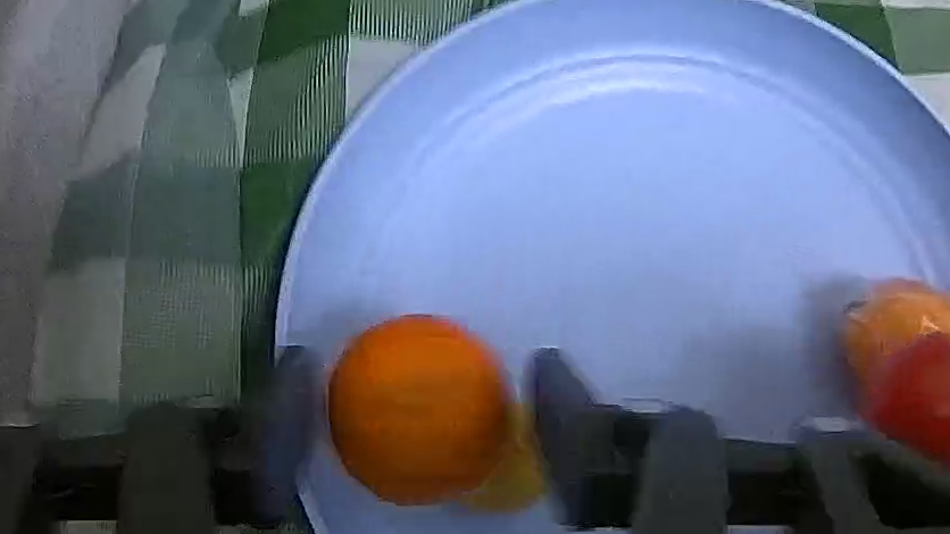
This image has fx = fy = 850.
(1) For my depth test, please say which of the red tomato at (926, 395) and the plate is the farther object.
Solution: The plate.
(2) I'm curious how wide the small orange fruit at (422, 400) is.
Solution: 0.030 meters.
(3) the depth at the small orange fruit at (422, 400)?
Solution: 0.133 meters.
